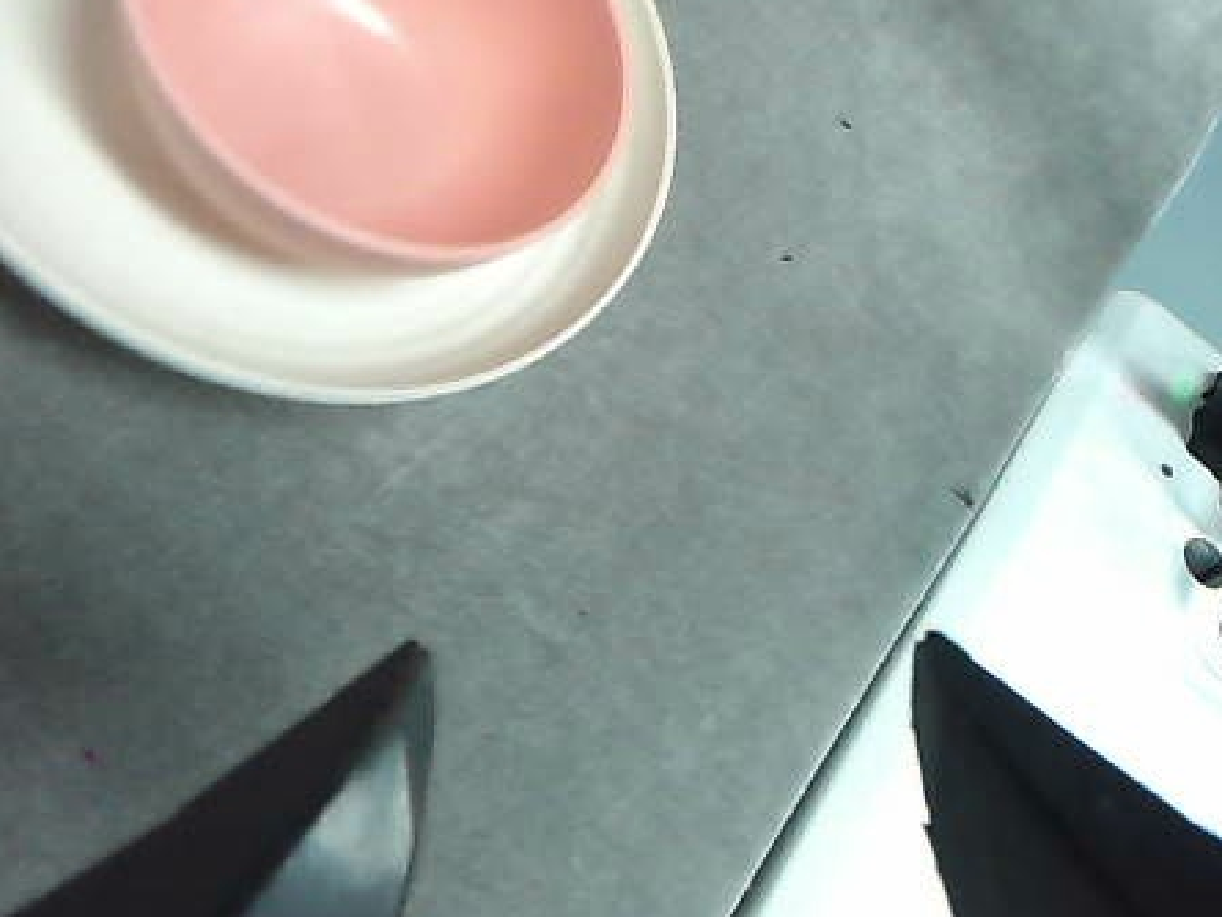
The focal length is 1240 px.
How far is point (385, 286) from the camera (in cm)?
36.9
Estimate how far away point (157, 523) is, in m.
0.317
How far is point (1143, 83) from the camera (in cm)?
61.2
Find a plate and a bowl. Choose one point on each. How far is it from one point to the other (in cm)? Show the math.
Plate: pixel (28, 182), depth: about 31.5 cm
Bowl: pixel (369, 20), depth: about 39.2 cm
Gap in the image plane: about 9.1 cm
Depth gap = 39.2 - 31.5 = 7.7 cm
Distance = sqrt(gap in the image plane^2 + depth gap^2) = sqrt(9.1^2 + 7.7^2) = 11.9 cm
